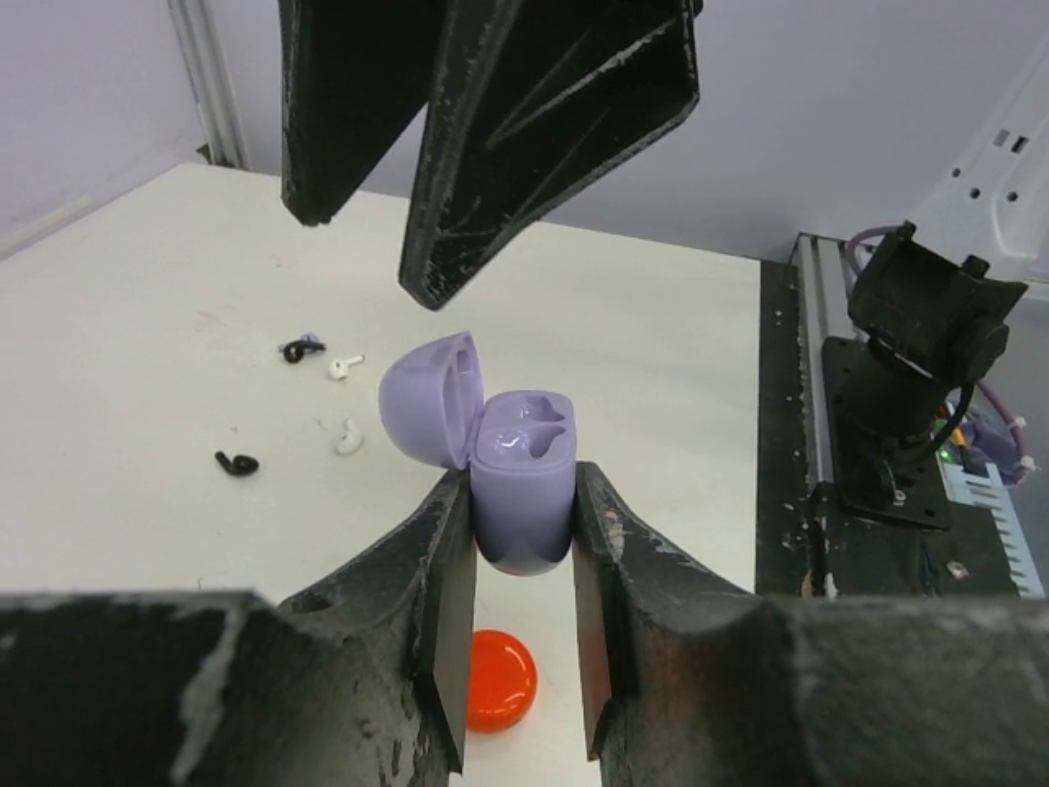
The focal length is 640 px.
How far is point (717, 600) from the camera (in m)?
0.073
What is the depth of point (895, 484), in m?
0.425
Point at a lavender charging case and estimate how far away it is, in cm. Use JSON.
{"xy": [515, 441], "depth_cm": 12.4}
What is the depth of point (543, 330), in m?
0.556
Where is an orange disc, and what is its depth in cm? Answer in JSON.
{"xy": [504, 676], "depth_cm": 31.0}
